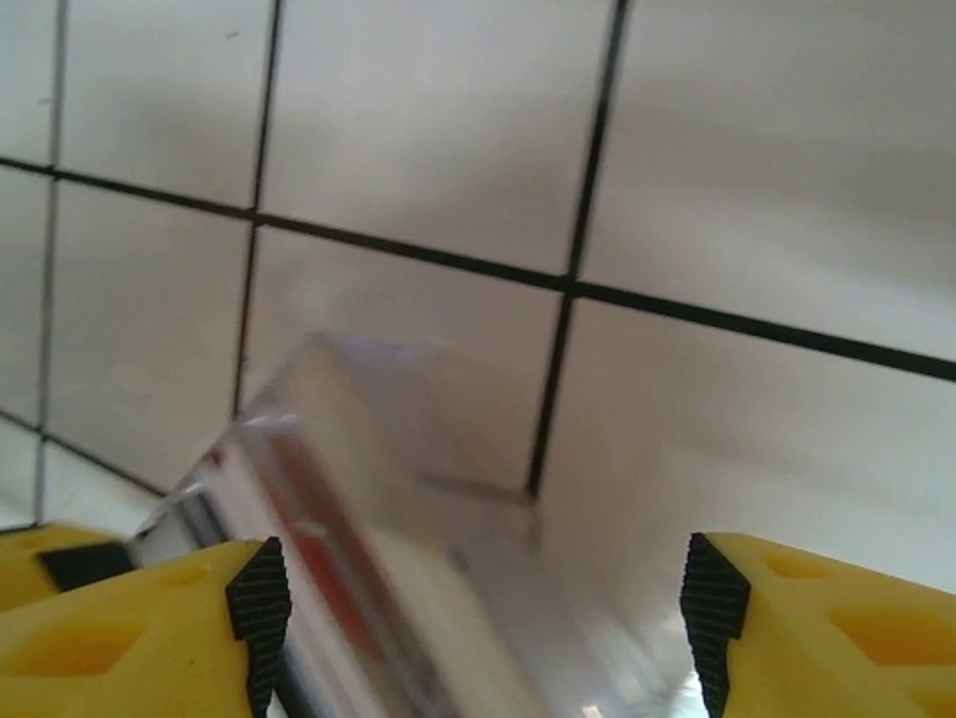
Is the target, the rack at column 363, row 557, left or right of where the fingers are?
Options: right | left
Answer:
left
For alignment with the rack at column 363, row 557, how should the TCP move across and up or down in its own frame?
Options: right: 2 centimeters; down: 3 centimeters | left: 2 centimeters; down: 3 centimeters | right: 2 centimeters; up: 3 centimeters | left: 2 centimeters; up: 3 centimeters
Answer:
left: 2 centimeters; down: 3 centimeters
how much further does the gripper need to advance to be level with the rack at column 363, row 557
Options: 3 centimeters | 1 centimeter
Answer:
3 centimeters
